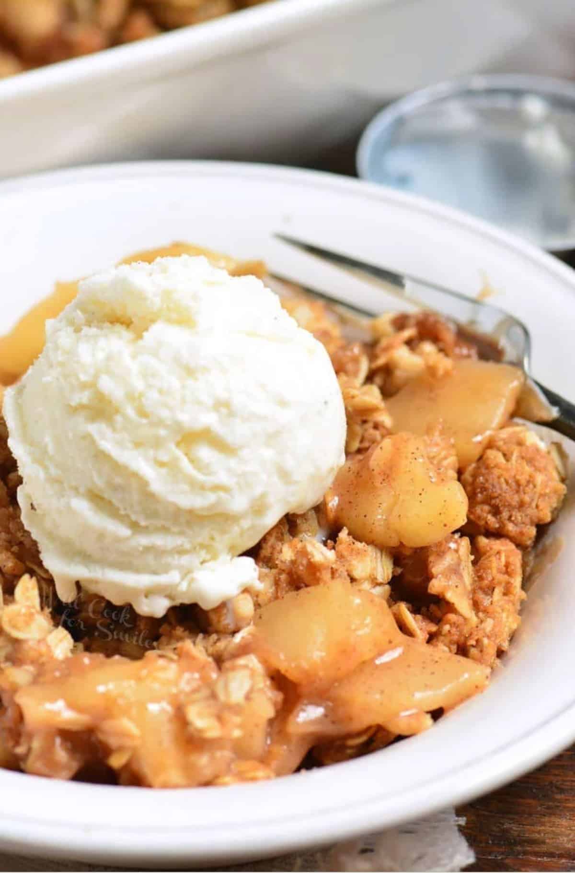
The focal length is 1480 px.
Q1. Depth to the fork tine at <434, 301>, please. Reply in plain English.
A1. Around 0.288m.

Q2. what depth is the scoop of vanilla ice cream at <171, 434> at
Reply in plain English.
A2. That's 0.218m.

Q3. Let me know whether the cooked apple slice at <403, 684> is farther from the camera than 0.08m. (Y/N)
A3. Y

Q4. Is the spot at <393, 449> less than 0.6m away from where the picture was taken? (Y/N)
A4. Y

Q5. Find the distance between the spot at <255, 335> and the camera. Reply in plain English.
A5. 0.228m or so.

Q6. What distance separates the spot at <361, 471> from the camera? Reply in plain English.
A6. Approximately 0.240m.

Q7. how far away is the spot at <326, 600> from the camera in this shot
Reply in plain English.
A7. 0.217m from the camera.

